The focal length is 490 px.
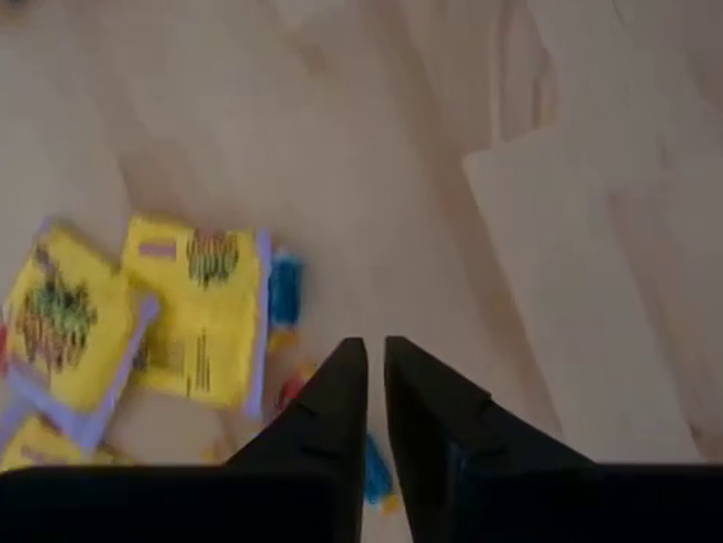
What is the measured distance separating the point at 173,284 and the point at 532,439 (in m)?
0.17

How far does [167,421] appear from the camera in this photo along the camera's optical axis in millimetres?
218

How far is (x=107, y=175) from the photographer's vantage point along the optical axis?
0.706 feet

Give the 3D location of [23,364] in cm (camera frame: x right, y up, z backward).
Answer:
(-15.5, -4.2, -21.0)

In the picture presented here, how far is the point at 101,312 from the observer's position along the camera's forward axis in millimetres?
204

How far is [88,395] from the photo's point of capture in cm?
20.6

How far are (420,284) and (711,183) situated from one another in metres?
0.12

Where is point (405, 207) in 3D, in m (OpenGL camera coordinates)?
(0.018, 0.027, -0.206)

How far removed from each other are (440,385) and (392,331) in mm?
128

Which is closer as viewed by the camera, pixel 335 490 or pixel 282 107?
pixel 335 490

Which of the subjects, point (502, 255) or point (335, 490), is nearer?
point (335, 490)

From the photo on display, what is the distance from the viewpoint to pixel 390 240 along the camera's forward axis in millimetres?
207

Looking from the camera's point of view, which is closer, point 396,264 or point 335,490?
point 335,490

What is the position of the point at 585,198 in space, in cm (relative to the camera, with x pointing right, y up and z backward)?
(8.8, 2.9, -20.1)

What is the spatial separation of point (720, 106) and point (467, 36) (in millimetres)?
99

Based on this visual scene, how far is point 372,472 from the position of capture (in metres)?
0.20

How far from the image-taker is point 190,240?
0.20 m

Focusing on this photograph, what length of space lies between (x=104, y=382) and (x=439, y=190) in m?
0.17

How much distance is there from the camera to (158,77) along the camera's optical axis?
211 millimetres

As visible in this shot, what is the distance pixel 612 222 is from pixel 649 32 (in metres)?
0.07

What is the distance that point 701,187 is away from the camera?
0.649ft
